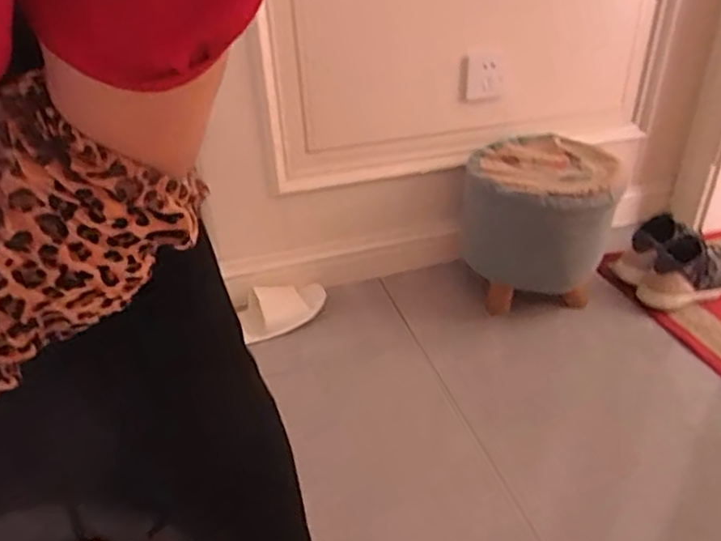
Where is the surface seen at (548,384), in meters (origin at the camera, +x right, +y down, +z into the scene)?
(0.355, 0.214, 1.132)

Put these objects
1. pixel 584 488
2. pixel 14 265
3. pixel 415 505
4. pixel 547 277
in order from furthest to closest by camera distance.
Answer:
pixel 547 277
pixel 584 488
pixel 415 505
pixel 14 265

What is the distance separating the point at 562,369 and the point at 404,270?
37.6cm

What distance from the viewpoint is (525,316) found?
124.2 centimetres

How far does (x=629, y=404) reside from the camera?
3.572 ft

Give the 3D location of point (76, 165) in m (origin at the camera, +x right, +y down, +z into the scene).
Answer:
(-0.144, -0.053, 0.328)

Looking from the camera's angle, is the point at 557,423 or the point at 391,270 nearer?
the point at 557,423

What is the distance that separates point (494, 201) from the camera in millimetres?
1207

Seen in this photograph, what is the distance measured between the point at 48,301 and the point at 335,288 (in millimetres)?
907

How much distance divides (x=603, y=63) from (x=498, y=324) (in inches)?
28.94

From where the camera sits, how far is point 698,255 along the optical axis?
118.9cm

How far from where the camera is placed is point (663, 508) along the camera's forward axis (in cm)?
93.0

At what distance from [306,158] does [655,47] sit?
867 mm

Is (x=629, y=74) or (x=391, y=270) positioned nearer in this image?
(x=391, y=270)

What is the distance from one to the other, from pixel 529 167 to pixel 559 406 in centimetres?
45.2

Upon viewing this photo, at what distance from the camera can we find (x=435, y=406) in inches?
40.05

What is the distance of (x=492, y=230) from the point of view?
123.2 centimetres

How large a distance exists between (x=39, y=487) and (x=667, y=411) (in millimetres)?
958

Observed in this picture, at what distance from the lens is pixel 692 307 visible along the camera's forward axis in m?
1.21

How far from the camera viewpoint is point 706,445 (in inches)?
38.52

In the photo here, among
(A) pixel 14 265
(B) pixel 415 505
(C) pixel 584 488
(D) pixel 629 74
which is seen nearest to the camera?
(A) pixel 14 265

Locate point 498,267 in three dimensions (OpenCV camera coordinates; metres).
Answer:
(0.284, -0.005, 1.241)

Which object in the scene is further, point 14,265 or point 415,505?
point 415,505
